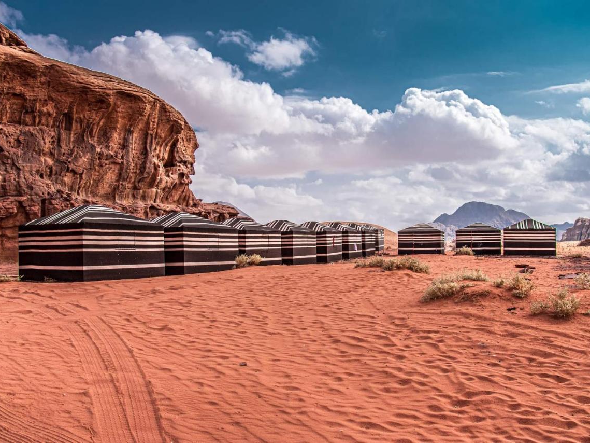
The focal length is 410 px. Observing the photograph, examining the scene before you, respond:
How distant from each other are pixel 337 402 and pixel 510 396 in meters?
1.83

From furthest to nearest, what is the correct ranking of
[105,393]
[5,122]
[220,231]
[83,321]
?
[5,122] → [220,231] → [83,321] → [105,393]

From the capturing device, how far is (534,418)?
12.6ft

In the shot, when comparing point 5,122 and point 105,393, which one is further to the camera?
point 5,122

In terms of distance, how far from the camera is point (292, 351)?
20.3 feet

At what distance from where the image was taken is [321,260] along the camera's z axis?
25.6m

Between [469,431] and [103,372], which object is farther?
[103,372]

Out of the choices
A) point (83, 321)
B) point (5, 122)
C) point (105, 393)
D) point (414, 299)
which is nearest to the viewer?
point (105, 393)

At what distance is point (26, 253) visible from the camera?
44.5 feet

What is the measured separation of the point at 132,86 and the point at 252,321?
32.3m

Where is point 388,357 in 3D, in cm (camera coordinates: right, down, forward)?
(130, 189, 571)

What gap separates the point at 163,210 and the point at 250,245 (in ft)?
64.6

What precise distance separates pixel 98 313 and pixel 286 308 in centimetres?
384

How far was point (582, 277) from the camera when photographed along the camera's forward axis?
360 inches

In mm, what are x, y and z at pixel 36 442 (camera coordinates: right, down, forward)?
(-2113, 1805, 3449)

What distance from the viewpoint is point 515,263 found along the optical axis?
21.5 meters

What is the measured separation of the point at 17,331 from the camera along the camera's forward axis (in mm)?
6944

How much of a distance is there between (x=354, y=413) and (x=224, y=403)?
4.38 ft

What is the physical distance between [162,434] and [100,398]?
1116mm

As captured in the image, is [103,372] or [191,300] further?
[191,300]

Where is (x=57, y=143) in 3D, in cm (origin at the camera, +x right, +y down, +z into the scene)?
(-1732, -569, 3081)

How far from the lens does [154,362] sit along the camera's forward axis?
18.3ft

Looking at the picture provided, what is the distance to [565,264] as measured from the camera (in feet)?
65.7
